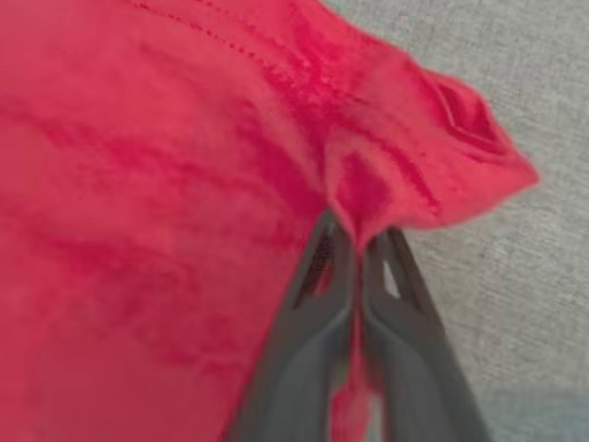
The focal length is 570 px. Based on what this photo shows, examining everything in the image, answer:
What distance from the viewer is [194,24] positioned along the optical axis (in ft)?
0.47

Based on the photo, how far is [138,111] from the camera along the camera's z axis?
14.5 centimetres

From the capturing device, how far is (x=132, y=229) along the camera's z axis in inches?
5.61

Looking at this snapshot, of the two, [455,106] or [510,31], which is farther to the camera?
[510,31]

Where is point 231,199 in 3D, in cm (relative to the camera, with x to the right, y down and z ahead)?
(-1.6, -0.6, 14.3)

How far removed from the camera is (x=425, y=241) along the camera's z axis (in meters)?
0.14

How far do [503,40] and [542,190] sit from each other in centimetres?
4.4

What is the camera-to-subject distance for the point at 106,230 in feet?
0.47

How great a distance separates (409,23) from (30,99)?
10.2 centimetres

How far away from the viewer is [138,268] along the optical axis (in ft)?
0.46

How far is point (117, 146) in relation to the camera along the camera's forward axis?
145mm

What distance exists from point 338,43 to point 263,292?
0.218 ft

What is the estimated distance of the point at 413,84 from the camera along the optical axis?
0.428 feet

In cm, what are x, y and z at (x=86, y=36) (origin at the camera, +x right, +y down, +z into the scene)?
(-5.4, -4.8, 14.6)

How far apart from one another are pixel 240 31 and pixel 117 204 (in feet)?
0.18

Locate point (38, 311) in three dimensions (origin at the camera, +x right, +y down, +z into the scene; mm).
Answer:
(-61, 21, 140)

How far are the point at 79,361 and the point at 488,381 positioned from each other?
0.324ft

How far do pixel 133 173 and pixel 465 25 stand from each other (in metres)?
0.10

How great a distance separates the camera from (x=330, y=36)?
144mm
